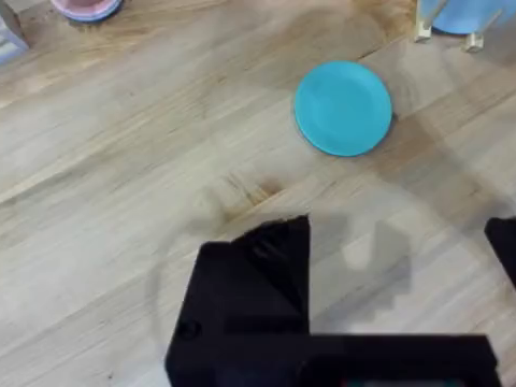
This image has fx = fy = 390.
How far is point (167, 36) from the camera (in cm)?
45.0
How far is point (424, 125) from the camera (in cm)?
47.4
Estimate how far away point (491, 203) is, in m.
0.471
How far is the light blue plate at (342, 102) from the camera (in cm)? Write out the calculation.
Physical span ≈ 11.5 cm
Opposite edges: (295, 108), (391, 108)
Apparent span = 391 - 295 = 96 px
Depth = focal length * physical span / apparent span = 390 * 11.5 / 96 = 46.7 cm
